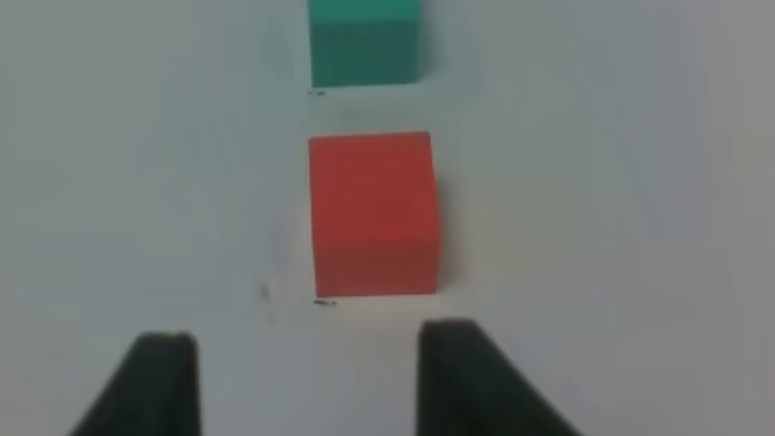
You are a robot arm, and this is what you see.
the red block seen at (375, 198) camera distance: 35.4 centimetres
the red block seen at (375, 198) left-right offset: right 4.0 centimetres
